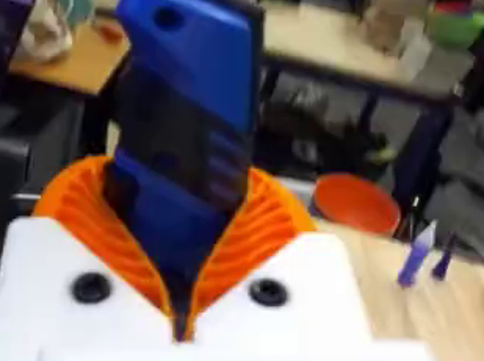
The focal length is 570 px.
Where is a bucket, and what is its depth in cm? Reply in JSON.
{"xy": [356, 202], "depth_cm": 97.4}
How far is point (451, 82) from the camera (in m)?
2.024
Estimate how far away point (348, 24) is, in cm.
267.6
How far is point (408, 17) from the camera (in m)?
2.306
